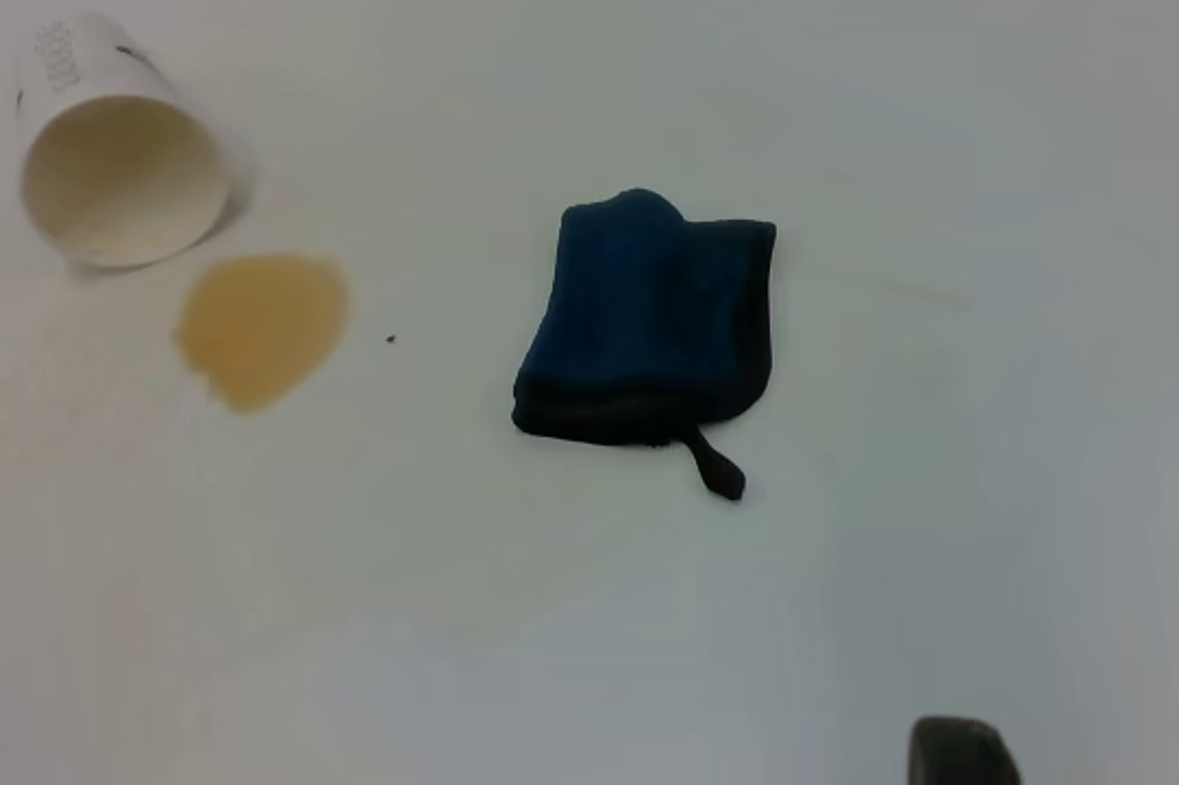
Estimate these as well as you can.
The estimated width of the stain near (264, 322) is 3.1 in.
